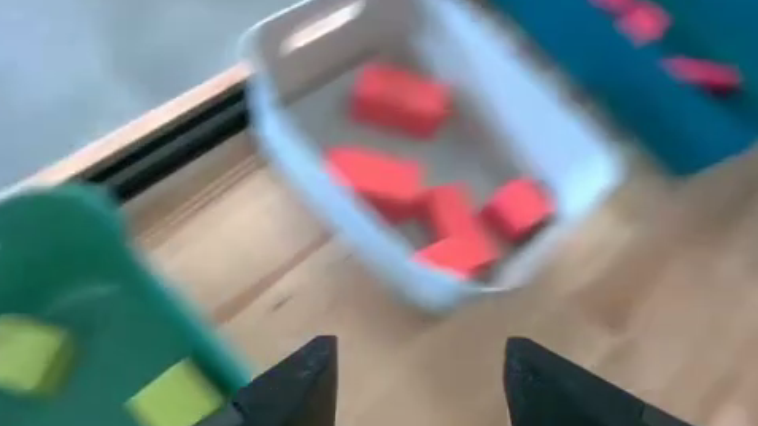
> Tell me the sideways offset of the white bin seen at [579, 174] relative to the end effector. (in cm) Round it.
11 centimeters right
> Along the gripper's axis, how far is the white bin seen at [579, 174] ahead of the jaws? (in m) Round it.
approx. 0.23 meters
